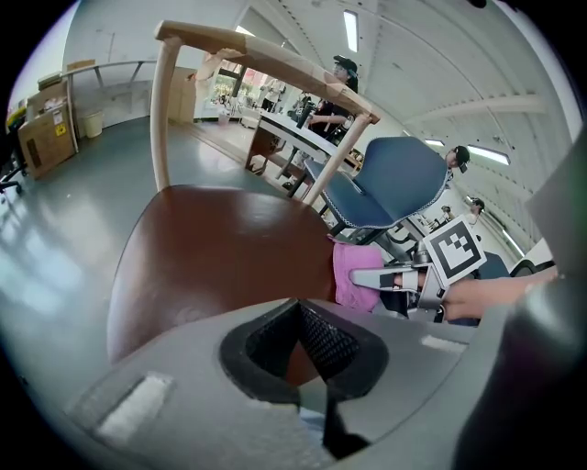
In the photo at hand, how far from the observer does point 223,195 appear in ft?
0.801

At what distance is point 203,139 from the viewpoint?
1239 millimetres

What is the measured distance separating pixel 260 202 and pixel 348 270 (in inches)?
8.44

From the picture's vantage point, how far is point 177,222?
172 mm

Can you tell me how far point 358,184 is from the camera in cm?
66.4

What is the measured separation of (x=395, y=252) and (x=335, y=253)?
48.95 inches

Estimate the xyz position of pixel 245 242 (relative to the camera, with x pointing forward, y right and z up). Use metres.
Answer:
(0.207, -0.077, -0.015)

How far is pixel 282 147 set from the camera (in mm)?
1379

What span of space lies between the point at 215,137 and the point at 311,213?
201.7 cm

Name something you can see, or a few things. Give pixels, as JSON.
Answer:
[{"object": "pale wooden back rail", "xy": [267, 60]}]

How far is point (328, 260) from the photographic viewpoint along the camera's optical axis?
261 millimetres

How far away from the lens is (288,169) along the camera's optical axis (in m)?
1.144

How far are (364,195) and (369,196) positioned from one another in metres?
0.047

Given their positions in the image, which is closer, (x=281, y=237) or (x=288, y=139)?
(x=281, y=237)

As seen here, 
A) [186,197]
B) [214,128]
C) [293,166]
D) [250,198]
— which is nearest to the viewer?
[186,197]

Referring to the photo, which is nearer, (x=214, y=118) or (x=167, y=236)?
(x=167, y=236)

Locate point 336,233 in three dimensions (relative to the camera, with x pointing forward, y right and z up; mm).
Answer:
(445, 135, -1)

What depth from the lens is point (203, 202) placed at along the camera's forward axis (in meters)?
0.215
